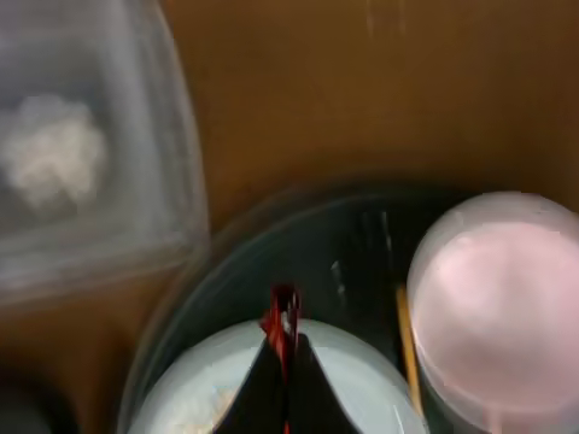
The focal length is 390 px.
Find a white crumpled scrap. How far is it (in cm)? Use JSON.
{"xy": [50, 150], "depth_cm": 26.4}
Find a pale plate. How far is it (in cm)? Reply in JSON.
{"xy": [362, 385], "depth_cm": 25.1}
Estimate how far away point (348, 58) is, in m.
0.29
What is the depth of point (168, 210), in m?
0.26
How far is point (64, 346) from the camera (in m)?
0.25
